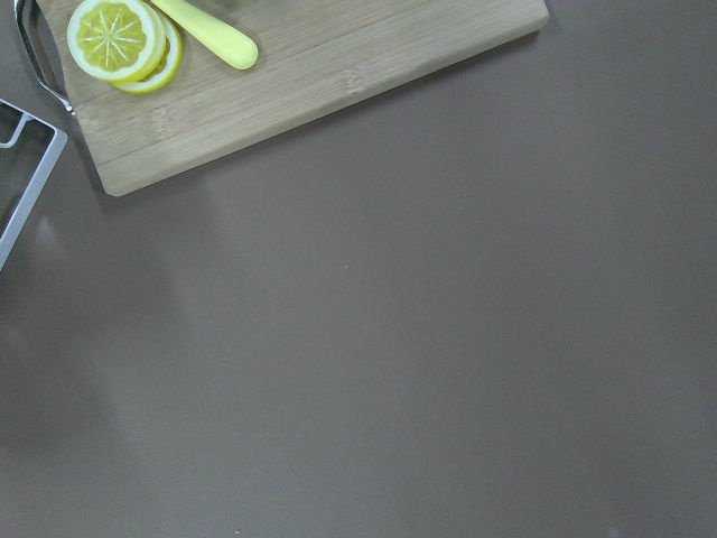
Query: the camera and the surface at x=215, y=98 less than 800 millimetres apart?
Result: yes
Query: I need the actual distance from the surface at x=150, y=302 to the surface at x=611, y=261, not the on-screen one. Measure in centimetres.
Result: 32.8 centimetres
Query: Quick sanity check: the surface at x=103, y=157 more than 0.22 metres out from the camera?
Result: yes
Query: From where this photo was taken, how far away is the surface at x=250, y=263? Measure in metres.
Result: 0.370 metres
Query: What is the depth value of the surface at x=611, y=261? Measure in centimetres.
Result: 37.1 centimetres
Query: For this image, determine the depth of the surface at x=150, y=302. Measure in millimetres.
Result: 370 millimetres
